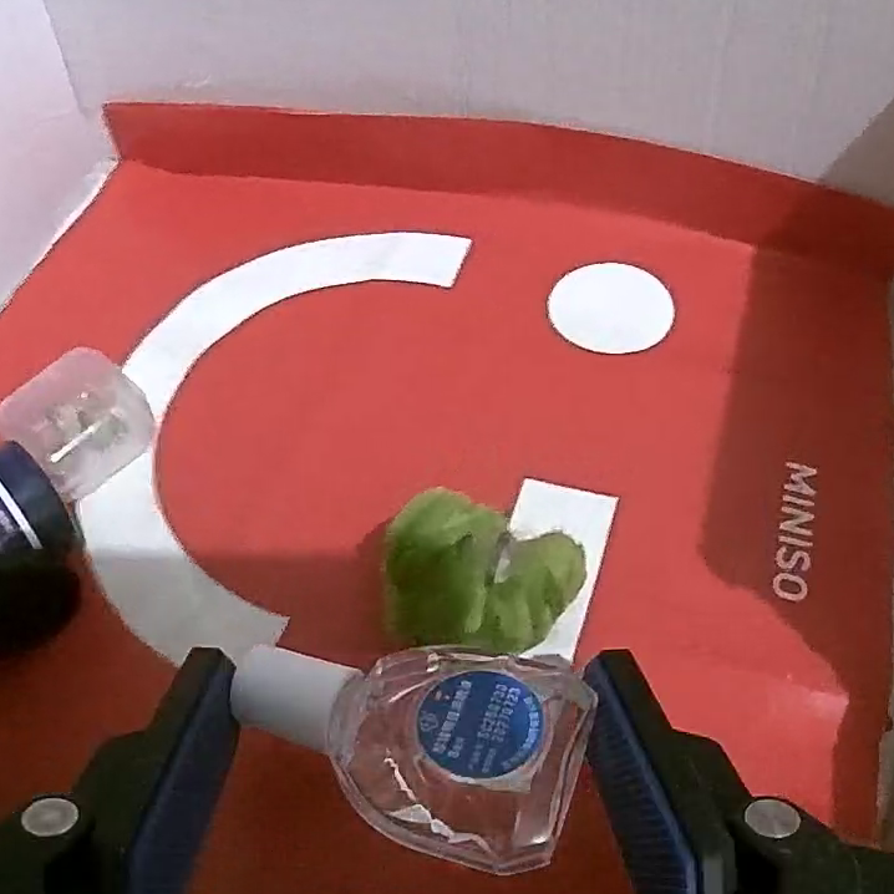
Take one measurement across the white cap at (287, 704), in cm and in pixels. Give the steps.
Actual size ~ 1.3 cm
Opposite edges: (276, 735), (306, 654)
Apparent size = sqrt((306 - 276)**2 + (735 - 654)**2) = 86 px
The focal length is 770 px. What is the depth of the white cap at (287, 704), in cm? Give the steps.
Distance = focal length * actual size / apparent size = 770 * 1.3 / 86 = 11.6 cm
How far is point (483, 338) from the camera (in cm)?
18.9
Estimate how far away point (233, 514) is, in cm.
16.7
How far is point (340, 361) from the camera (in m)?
0.190
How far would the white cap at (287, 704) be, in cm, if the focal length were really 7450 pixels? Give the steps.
Distance = focal length * actual size / apparent size = 7450 * 1.3 / 86 = 112.6 cm
